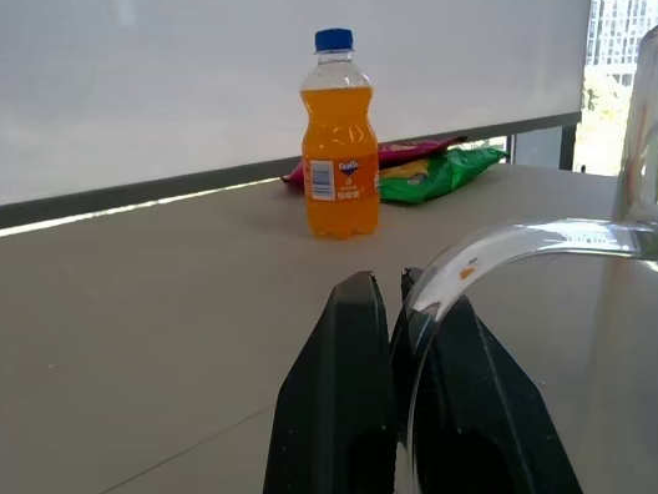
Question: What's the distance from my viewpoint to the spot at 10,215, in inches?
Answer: 23.0 inches

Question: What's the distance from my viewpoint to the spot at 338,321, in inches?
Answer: 2.9 inches

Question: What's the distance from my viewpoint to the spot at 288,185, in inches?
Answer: 23.1 inches

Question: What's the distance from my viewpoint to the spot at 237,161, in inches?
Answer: 29.7 inches

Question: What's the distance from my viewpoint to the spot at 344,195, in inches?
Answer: 15.4 inches

